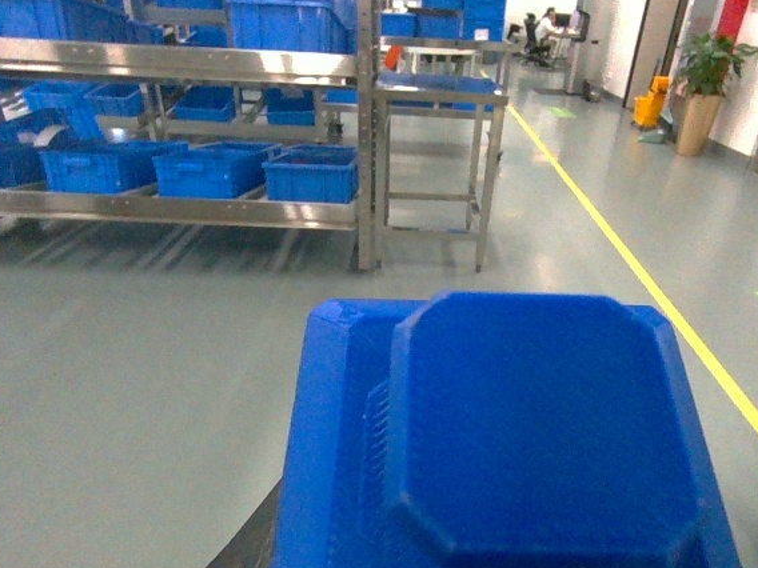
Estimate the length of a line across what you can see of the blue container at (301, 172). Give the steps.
Real size ≈ 36.0 cm
Opposite edges: (264, 171), (356, 175)
Size in the image = √((356 − 264)² + (175 − 171)²) = 92 px
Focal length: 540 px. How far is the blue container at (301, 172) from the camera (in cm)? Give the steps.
Depth = focal length × real size / size in the image = 540 × 36.0 / 92 = 211.3 cm
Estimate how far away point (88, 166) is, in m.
2.171
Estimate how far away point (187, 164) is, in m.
2.132
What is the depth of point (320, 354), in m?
0.067
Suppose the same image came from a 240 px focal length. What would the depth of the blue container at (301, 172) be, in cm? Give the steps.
Depth = focal length × real size / size in the image = 240 × 36.0 / 92 = 93.9 cm
